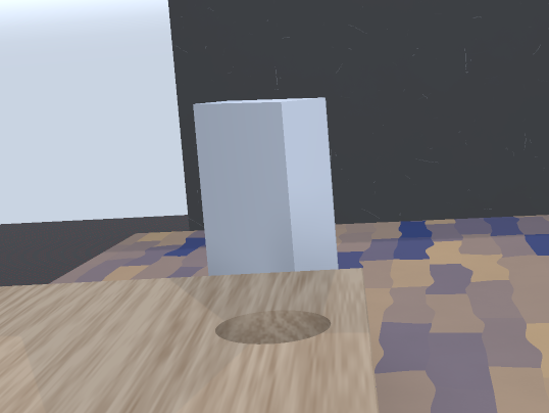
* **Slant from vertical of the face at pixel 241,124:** 0 deg
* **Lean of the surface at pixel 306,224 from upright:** 0 deg
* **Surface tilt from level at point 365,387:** 0 deg
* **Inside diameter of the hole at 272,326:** 0.042 m
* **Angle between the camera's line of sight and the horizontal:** 8 deg
